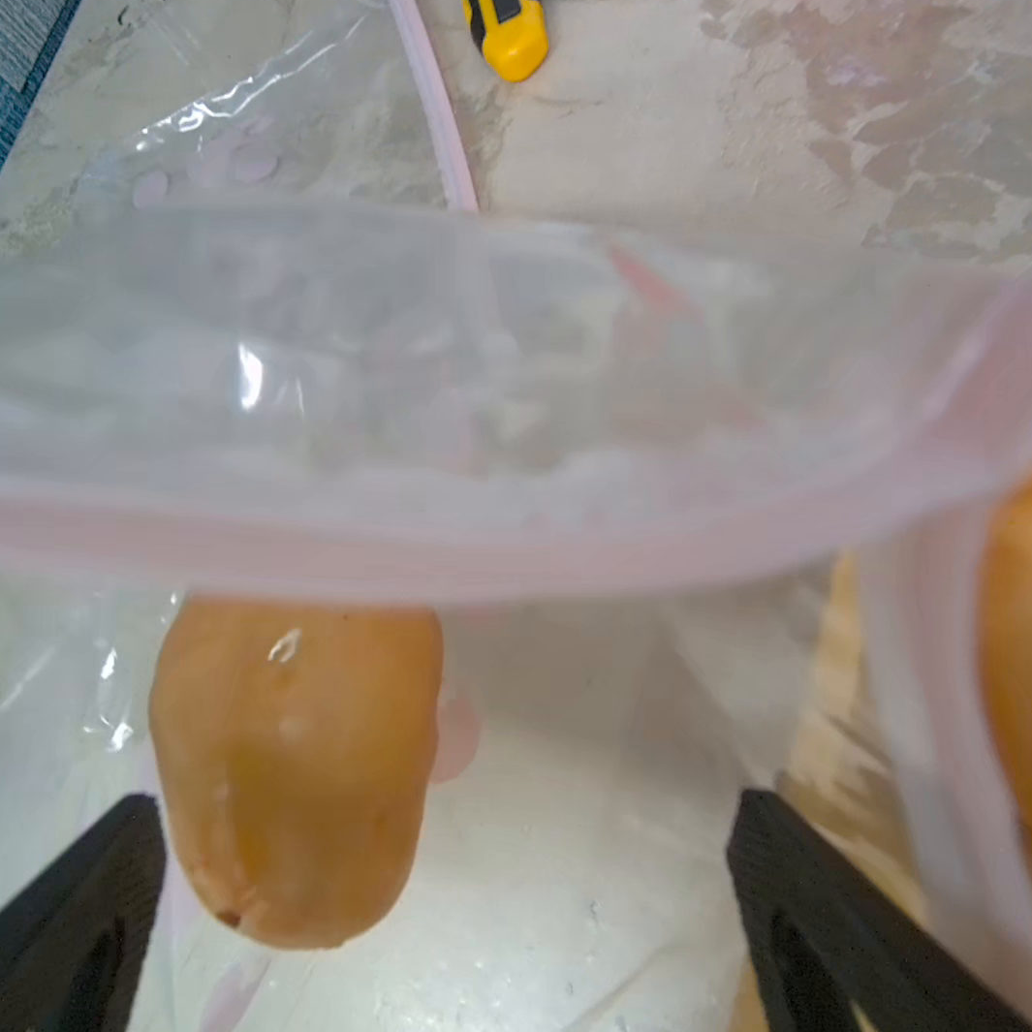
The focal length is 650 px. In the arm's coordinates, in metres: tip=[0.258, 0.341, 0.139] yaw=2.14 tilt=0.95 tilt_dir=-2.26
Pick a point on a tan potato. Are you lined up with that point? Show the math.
Tan potato: pixel (298, 766)
Going straight down, the gripper lands at: (611, 812)
Gap right in the image ≈ -0.033 m
Gap up in the image ≈ 0.009 m
Image right, in the arm's axes = (cos(yaw), sin(yaw)) = (cos(2.14), sin(2.14)) = (-0.539, 0.842)
Image up, in the arm's axes = (-sin(yaw), cos(yaw)) = (-0.842, -0.539)
Move = gap right × image right + gap up × image up = -0.033 × (-0.539, 0.842) + 0.009 × (-0.842, -0.539) = (0.010, -0.033) m
New position = tip + move = (0.258, 0.341) + (0.010, -0.033) = (0.268, 0.308) m
Distance to move = √(0.010² + (-0.033)²) = 0.034 m
Lined up (within 0.02 m)? 0.034 ≥ 0.02, so no
